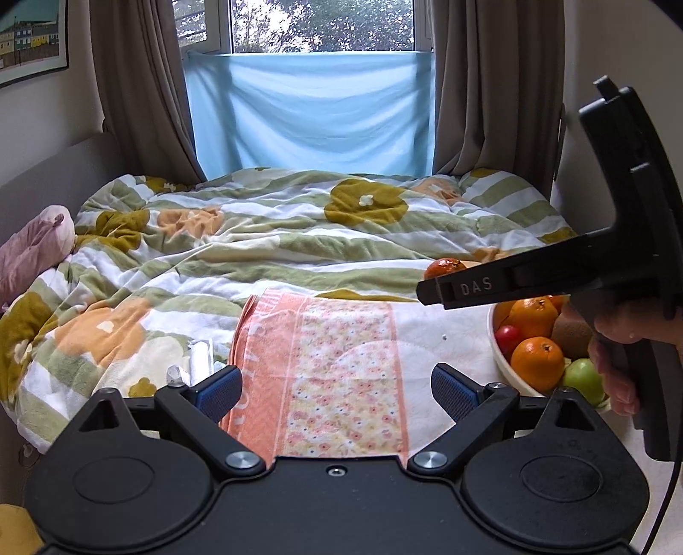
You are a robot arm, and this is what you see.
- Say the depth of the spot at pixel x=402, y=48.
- 112.2 cm
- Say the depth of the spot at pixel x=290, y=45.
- 112.5 cm
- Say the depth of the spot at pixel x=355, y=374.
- 32.0 cm
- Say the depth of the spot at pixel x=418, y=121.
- 132.5 cm
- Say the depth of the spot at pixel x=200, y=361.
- 54.7 cm
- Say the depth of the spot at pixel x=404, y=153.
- 142.3 cm
